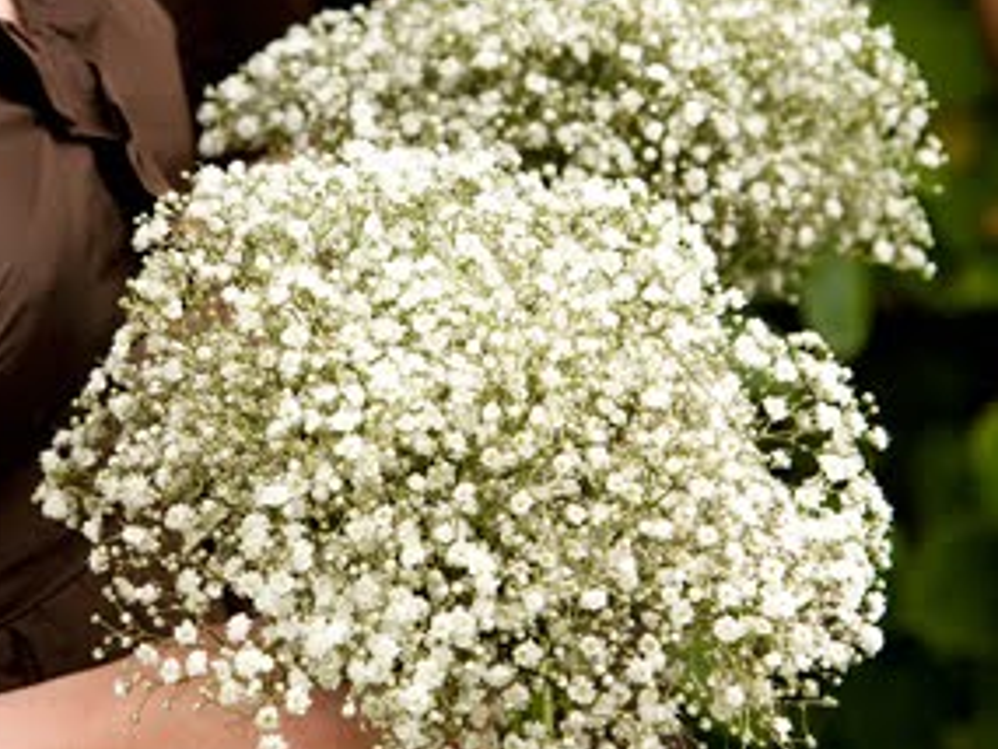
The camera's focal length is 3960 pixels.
Operator: Need the closer of the white flower cluster at (474, 470) and the bouquet of baby's breath at (621, 82) to the camera. Use a full sentence.
Robot: Looking at the white flower cluster at (474, 470) and the bouquet of baby's breath at (621, 82), what sits nearer the lens is the white flower cluster.
